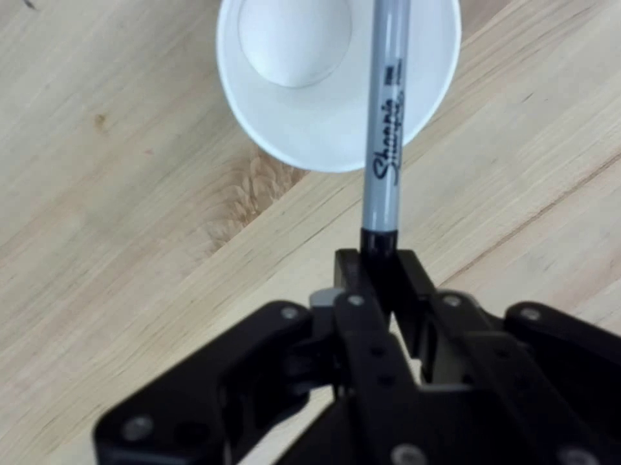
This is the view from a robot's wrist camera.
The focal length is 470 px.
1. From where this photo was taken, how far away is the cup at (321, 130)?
21.3 centimeters
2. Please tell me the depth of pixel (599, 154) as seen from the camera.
34.4 centimeters
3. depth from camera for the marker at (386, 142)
15.4 centimeters
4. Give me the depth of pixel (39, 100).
25.5 centimeters
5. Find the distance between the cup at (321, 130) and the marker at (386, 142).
6.5 centimeters
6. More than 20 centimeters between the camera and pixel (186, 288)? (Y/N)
Y
